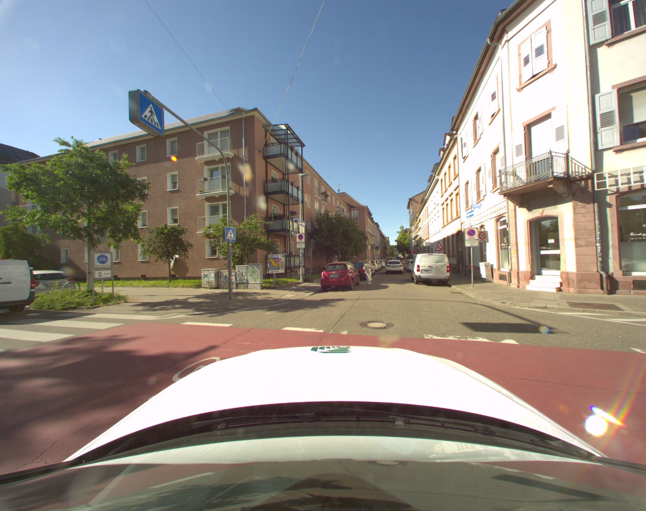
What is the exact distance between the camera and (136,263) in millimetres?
20628

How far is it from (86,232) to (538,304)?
56.4 feet

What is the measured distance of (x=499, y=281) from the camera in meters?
13.1

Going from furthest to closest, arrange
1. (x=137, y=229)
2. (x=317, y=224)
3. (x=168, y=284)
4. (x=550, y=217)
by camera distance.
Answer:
(x=317, y=224)
(x=168, y=284)
(x=137, y=229)
(x=550, y=217)

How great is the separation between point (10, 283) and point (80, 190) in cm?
405

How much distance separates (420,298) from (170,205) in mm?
20007

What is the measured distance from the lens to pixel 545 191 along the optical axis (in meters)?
9.89

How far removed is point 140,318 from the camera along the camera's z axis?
7397mm

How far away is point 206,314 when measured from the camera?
790 cm

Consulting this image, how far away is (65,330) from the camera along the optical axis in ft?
20.2

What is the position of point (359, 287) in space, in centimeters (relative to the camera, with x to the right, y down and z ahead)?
(179, 186, 1367)

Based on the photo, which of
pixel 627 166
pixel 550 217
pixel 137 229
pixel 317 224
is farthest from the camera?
pixel 317 224

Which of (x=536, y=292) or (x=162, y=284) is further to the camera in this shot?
(x=162, y=284)

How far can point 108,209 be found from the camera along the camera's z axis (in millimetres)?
12182

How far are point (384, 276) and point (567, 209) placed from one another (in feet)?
43.8

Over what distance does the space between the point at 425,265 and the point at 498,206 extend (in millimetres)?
4689

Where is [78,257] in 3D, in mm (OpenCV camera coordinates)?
(-23325, 344, 22655)

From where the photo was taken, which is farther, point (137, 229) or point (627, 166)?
point (137, 229)

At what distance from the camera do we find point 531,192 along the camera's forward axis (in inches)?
408

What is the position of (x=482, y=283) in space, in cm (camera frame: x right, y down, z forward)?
(837, 158, 1305)

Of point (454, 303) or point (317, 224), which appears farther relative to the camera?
point (317, 224)

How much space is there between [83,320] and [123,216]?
5244 mm

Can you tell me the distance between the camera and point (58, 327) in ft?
21.2
